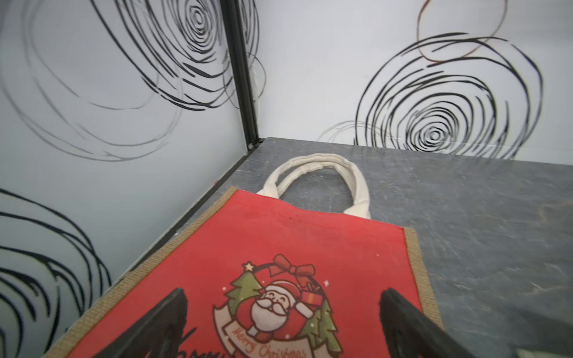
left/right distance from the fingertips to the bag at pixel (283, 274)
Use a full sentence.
To line the gripper up with the bag, it needs to move 0.1 cm left.
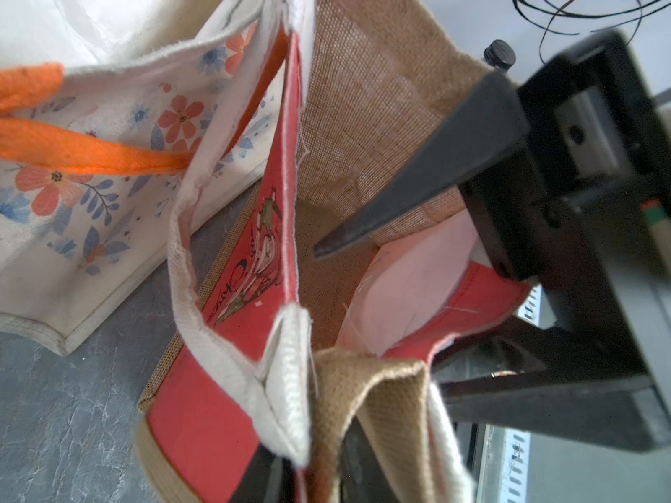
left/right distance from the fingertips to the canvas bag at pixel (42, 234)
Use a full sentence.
To line the gripper up with the canvas bag at pixel (42, 234), it needs to move 16.6 cm left.
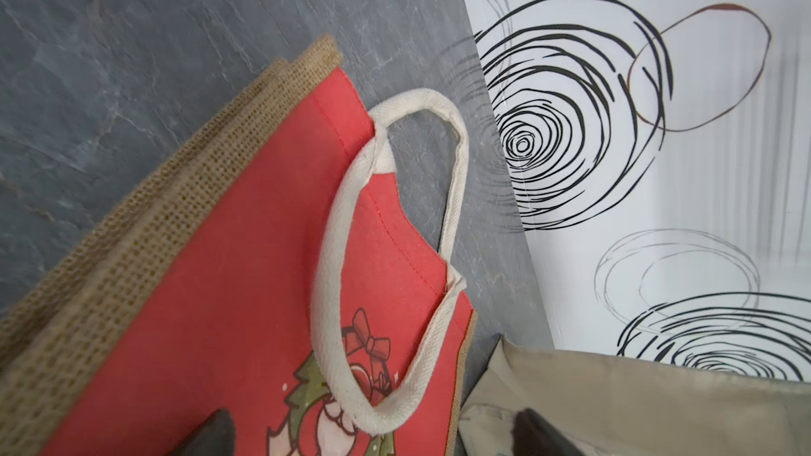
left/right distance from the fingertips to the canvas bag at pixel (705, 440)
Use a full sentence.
To line the gripper up with the canvas bag at pixel (705, 440), it needs to move 25.7 cm right.
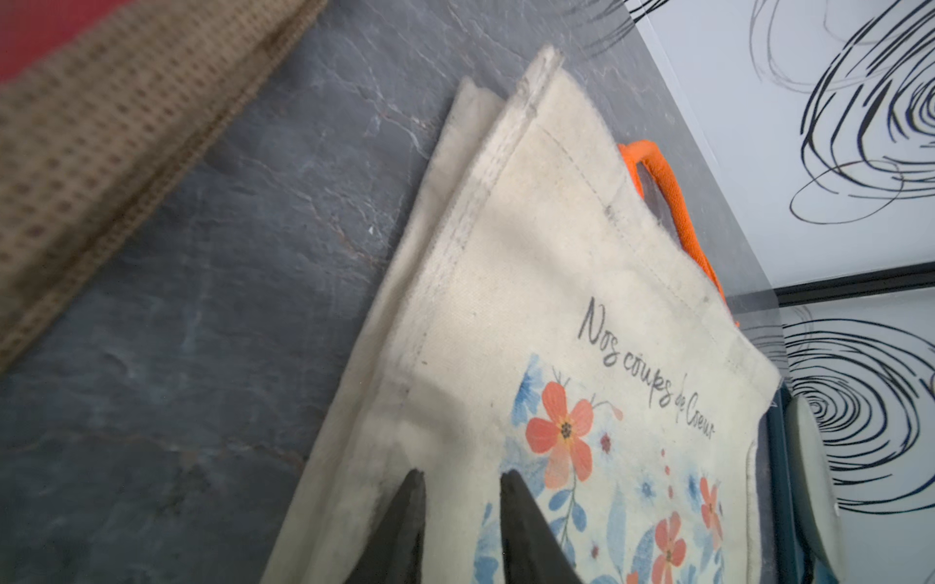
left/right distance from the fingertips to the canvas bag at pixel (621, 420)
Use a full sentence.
To line the gripper up with the canvas bag at pixel (621, 420), it needs to move 7.8 cm right.
